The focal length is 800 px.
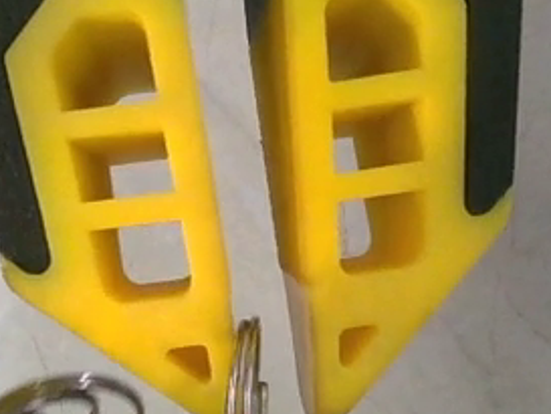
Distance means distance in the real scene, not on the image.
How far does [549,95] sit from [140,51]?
0.300 metres

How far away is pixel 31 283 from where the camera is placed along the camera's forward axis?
9.2 cm

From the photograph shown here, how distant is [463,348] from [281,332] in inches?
2.71

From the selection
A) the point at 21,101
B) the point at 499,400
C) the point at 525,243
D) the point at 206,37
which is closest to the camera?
the point at 21,101

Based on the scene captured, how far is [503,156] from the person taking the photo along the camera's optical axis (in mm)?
96

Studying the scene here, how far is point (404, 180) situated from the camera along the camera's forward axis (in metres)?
0.096

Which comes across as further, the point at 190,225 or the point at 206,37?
the point at 206,37

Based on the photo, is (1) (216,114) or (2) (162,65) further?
(1) (216,114)

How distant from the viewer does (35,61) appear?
0.084 meters

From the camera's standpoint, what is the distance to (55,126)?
87 millimetres

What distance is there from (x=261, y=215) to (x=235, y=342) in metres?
0.225

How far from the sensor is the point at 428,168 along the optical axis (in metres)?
0.095

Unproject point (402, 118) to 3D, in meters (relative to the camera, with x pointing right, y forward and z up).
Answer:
(0.015, 0.096, 0.011)

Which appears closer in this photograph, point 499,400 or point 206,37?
point 499,400

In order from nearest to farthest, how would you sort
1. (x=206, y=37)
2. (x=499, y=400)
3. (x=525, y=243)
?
(x=499, y=400) → (x=525, y=243) → (x=206, y=37)

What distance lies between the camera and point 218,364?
0.099 meters

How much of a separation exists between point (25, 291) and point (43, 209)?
0.011 metres

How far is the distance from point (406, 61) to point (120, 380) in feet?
0.737

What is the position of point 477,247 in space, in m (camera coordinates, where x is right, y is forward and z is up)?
(0.025, 0.100, -0.005)

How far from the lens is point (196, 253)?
3.70 inches

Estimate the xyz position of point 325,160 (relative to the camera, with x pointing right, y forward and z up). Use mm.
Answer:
(6, 93, 5)

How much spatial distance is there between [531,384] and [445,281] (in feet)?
0.729

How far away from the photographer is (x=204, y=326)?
0.318ft
